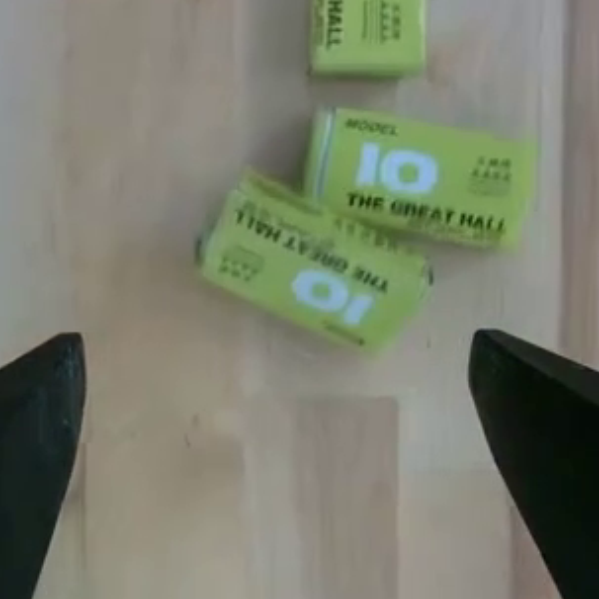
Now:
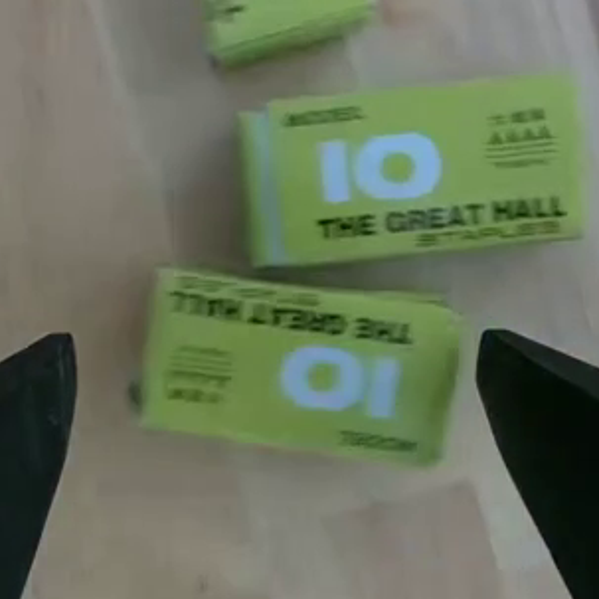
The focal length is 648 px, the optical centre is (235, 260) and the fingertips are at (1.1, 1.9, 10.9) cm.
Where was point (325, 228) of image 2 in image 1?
[351, 199]
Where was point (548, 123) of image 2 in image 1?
[511, 171]
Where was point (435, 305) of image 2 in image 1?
[411, 271]
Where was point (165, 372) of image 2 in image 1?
[219, 254]
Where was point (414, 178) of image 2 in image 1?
[417, 183]
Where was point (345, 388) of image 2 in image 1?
[332, 301]
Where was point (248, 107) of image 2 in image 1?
[322, 105]
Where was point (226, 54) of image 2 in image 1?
[320, 69]
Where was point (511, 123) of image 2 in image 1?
[487, 165]
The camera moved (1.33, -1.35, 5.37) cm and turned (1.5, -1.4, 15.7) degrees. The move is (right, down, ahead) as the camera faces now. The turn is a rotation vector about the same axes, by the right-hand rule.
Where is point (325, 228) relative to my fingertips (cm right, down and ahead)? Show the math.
In image 1: (351, 199)
Lens distortion: small
Without the rotation = (351, 199) rotated by (-1.5, 1.4, -15.7) degrees = (348, 184)
Shift in y = 184 - 228 = -44 px
Pixels from centre = 184 - 260 = -76 px
Depth = (focal length · move down - pixels from centre · move ahead) / shift = (648 · (-1.35) - (-76) · 5.37) / (-44) = (-874.8 - (-408.12)) / (-44) = -466.68 / (-44) = 10.6 cm
Right of the camera = (x - centre x) · depth / focal length = (325 - 235) · 10.6 / 648 = 1.5 cm
Down from the camera = (y - centre y) · depth / focal length = (228 - 260) · 10.6 / 648 = -0.5 cm
Offset = (right, down, depth) - fingertips = (1.5, -0.5, 10.6) - (1.1, 1.9, 10.9) = (0.4, -2.4, -0.3) cm
Would closing now pinch that exact spot? no
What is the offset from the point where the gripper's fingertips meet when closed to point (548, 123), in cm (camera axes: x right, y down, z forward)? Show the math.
In image 1: (511, 171)
Lens distortion: small
Without the rotation = (511, 171) rotated by (-1.5, 1.4, -15.7) degrees = (496, 113)
Shift in x = 496 - 548 = -52 px
Pixels from centre = 496 - 235 = 261 px
Depth = (focal length · move right - pixels from centre · move ahead) / shift = (648 · 1.33 - 261 · 5.37) / (-52) = (861.84 - 1401.57) / (-52) = -539.73 / (-52) = 10.4 cm
Right of the camera = (x - centre x) · depth / focal length = (548 - 235) · 10.4 / 648 = 5.0 cm
Down from the camera = (y - centre y) · depth / focal length = (123 - 260) · 10.4 / 648 = -2.2 cm
Offset = (right, down, depth) - fingertips = (5.0, -2.2, 10.4) - (1.1, 1.9, 10.9) = (3.9, -4.1, -0.5) cm
Would closing now pinch that exact spot? no
